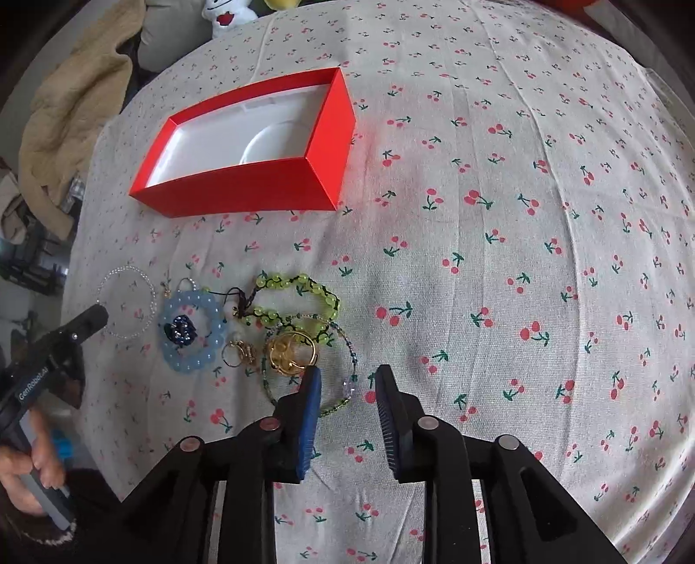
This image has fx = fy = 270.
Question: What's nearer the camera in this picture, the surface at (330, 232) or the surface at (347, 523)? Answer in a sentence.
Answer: Comparing the surface at (330, 232) with the surface at (347, 523), the nearer to the camera is the surface at (347, 523).

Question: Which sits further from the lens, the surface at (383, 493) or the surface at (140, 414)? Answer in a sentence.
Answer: For the surface at (140, 414) versus the surface at (383, 493), the deeper object is the surface at (140, 414).

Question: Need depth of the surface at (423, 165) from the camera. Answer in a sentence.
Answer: Measured from the camera, the surface at (423, 165) is 15.7 cm away.

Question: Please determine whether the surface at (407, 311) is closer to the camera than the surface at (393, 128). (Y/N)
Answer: Y

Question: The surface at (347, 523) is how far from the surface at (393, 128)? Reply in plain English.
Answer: Straight-line distance, the surface at (393, 128) to the surface at (347, 523): 26.7 cm.

